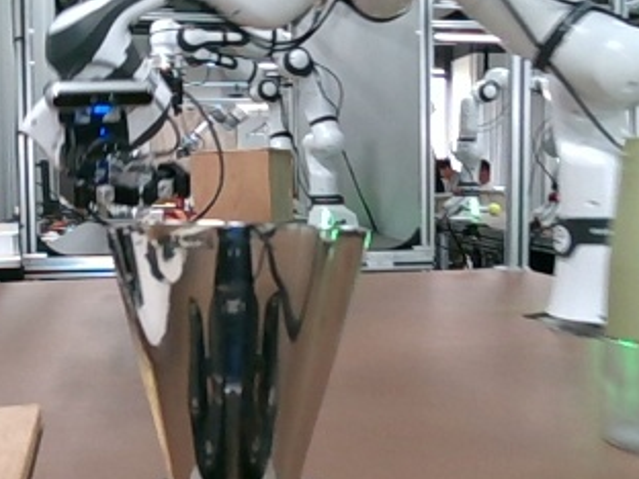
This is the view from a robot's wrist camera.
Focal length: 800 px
How far away does the point at (156, 377) sit from the point where this was shot?
Roughly 11.6 centimetres

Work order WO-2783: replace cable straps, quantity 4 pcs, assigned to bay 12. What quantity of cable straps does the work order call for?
The work order calls for 4 pcs of cable straps.

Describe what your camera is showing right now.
A shiny, tapered metal vessel stands close to the camera in front of a brown tabletop, with white robot arms, a brown box and metal framing behind it in what looks like a robotics lab.

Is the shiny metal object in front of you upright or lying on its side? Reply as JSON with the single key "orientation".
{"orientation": "upright"}

